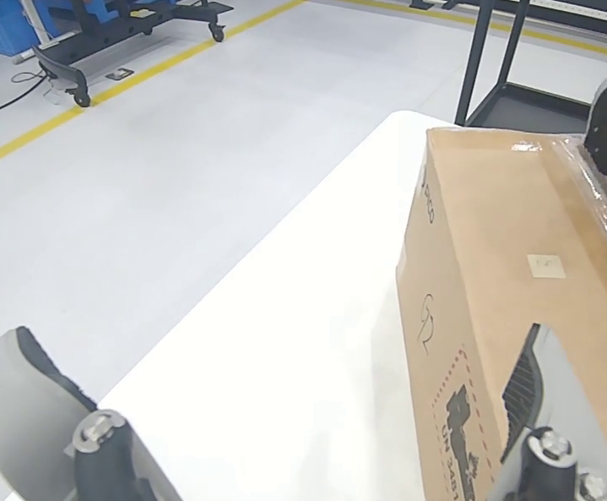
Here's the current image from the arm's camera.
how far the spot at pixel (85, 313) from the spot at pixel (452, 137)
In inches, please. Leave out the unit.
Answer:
47.4
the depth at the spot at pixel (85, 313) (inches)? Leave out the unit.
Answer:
47.8
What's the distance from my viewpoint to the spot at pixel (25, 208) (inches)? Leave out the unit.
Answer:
62.9
